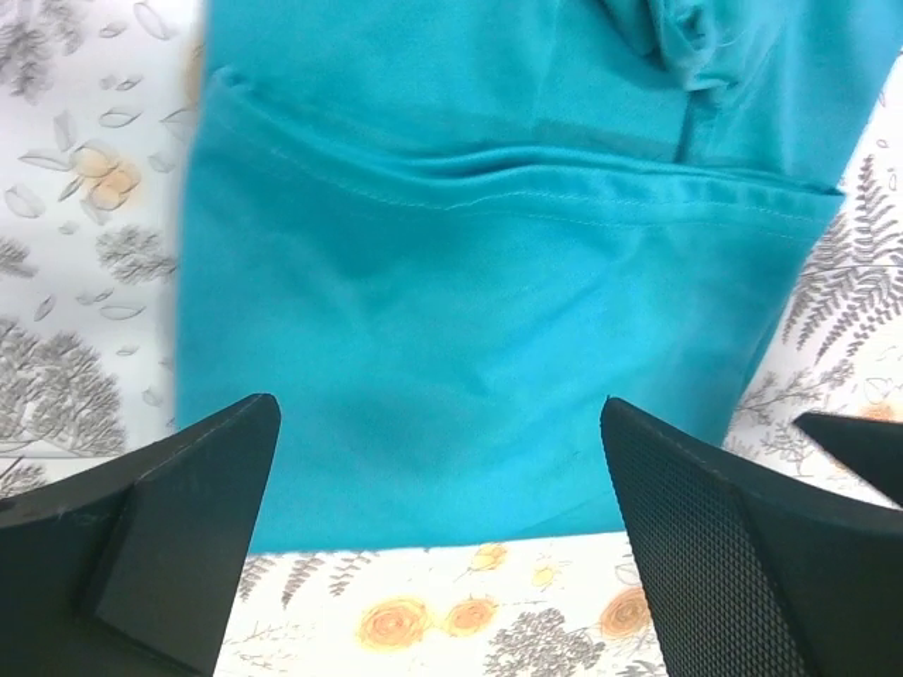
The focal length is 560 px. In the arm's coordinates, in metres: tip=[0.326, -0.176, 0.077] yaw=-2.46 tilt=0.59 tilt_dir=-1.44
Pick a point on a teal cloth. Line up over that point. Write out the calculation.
Teal cloth: pixel (474, 219)
Spot straight below the gripper: (387, 339)
Offset right in the image ≈ 0.030 m
Offset up in the image ≈ 0.042 m
Image right, in the arm's axes = (cos(yaw), sin(yaw)) = (cos(-2.46), sin(-2.46)) = (-0.777, -0.630)
Image up, in the arm's axes = (-sin(yaw), cos(yaw)) = (0.630, -0.777)
Move = offset right × image right + offset up × image up = 0.030 × (-0.777, -0.630) + 0.042 × (0.630, -0.777) = (0.003, -0.052) m
Goal = tip + move = (0.326, -0.176) + (0.003, -0.052) = (0.329, -0.228) m
Length of the move = √(0.003² + (-0.052)²) = 0.052 m
Lined up to begin with (within 0.02 m)? 0.052 ≥ 0.02, so no
